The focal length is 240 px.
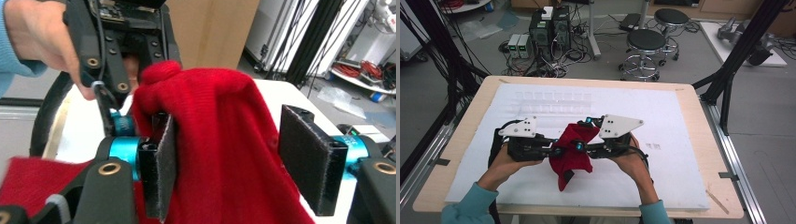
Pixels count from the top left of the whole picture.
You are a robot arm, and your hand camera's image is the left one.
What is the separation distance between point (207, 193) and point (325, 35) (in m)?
1.441

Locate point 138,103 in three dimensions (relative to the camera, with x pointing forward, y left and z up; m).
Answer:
(0.122, 0.030, 0.004)

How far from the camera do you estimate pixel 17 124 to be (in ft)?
4.071

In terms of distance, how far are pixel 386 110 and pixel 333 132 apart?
2.433 metres

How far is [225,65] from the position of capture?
2059 millimetres

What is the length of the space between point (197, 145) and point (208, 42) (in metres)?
1.895

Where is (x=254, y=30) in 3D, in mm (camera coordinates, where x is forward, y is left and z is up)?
(2294, -541, 778)

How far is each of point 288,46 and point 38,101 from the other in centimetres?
134.8

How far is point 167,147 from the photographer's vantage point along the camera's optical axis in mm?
82

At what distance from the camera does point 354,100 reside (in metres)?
2.396

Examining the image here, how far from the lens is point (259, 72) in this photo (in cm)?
222.3

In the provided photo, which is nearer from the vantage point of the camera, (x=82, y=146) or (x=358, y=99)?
(x=82, y=146)

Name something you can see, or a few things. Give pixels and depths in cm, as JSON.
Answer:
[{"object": "cloth", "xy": [225, 167], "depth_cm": 12.6}]

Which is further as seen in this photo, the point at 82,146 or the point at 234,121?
the point at 82,146

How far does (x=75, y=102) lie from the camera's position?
41.4 centimetres

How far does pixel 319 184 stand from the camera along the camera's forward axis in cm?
7.4

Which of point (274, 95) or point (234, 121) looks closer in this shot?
point (234, 121)

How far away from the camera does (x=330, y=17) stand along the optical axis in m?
1.232
